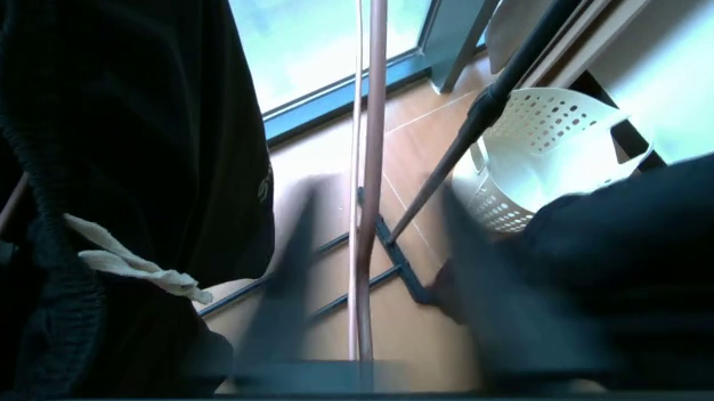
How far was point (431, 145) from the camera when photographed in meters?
1.27

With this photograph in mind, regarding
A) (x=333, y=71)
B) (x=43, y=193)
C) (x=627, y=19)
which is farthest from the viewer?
(x=333, y=71)

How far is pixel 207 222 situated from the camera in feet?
0.99

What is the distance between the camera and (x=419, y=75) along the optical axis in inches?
52.65

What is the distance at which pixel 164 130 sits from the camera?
8.40 inches

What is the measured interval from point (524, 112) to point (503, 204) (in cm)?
31.0

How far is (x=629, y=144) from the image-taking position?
1.13 meters

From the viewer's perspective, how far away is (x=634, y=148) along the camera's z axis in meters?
1.13

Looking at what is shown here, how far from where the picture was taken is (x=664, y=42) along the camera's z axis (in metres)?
0.92

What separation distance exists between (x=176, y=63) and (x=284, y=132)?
103.7 cm

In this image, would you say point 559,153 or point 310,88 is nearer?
point 559,153

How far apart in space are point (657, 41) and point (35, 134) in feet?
4.04

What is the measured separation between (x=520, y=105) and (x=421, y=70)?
0.45 metres

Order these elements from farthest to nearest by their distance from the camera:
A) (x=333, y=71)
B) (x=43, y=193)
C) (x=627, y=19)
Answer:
(x=333, y=71) > (x=627, y=19) > (x=43, y=193)

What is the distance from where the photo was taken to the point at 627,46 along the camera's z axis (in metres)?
0.99

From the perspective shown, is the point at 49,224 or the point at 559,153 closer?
the point at 49,224

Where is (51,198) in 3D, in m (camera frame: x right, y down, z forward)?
(-0.125, -0.001, 0.148)

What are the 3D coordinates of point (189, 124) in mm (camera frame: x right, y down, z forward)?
(-107, -49, 235)

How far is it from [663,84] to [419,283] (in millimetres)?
844

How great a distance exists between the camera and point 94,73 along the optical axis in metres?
0.17

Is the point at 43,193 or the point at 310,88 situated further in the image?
the point at 310,88

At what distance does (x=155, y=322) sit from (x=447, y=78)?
1.24 m

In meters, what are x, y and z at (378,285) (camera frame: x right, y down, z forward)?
(0.062, 0.252, 1.102)
